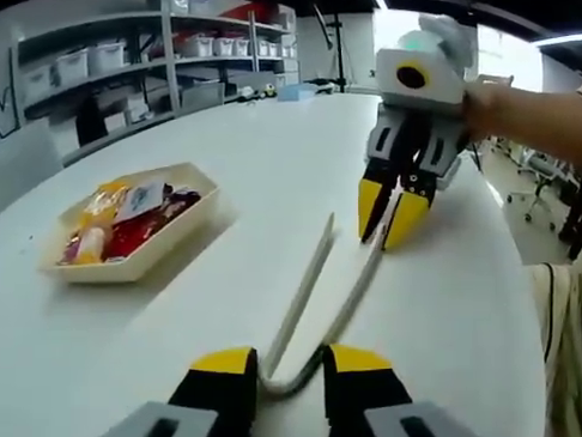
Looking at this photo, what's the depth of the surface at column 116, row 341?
~4.7 inches
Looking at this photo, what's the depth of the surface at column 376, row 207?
~7.7 inches
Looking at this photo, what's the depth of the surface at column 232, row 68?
~124.8 inches
